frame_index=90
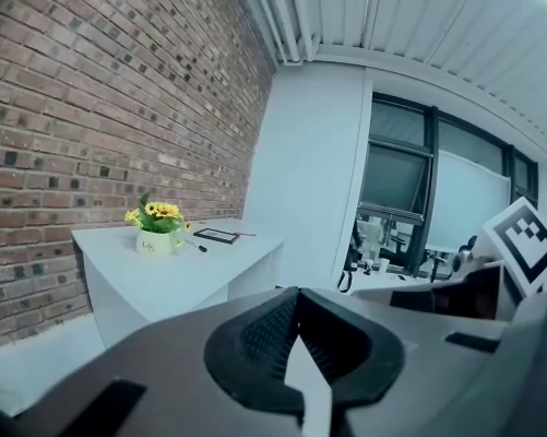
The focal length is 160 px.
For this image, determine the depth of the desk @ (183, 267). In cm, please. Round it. Approx. 48cm
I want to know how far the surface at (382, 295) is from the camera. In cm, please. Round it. Approx. 11cm
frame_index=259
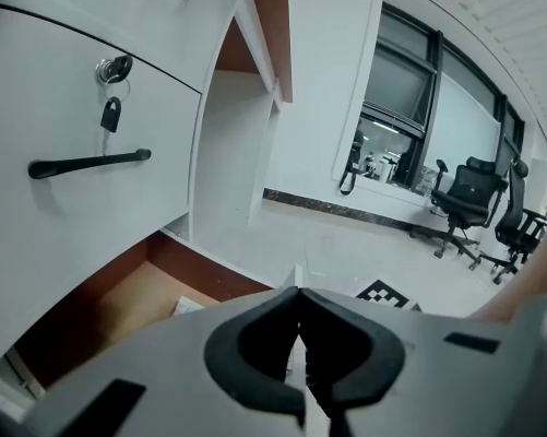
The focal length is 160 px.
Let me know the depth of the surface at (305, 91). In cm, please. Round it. Approx. 107cm
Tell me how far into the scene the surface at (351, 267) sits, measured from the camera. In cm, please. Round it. Approx. 69cm
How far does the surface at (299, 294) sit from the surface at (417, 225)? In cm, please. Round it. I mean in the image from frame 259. Approx. 192cm
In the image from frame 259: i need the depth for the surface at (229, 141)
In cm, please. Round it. Approx. 71cm
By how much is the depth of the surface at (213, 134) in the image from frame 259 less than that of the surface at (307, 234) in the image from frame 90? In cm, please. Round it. 91cm
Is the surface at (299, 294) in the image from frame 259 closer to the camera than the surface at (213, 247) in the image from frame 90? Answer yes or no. Yes
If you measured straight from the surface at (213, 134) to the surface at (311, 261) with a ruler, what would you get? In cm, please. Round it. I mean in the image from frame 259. Approx. 73cm
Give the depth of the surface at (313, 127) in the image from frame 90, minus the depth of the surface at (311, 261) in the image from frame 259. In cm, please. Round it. 85cm
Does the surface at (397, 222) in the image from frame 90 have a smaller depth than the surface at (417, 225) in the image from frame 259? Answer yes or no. No
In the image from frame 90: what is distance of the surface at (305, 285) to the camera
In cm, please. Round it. Approx. 165cm
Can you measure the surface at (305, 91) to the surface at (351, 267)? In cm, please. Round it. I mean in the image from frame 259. Approx. 128cm
